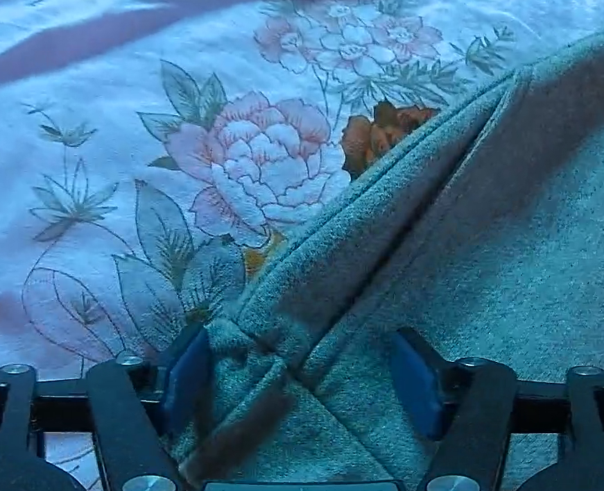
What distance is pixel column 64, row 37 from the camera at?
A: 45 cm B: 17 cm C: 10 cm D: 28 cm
B: 17 cm
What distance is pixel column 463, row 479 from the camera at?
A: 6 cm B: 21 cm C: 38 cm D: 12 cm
A: 6 cm
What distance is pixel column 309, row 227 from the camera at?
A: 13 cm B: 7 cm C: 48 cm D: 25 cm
A: 13 cm
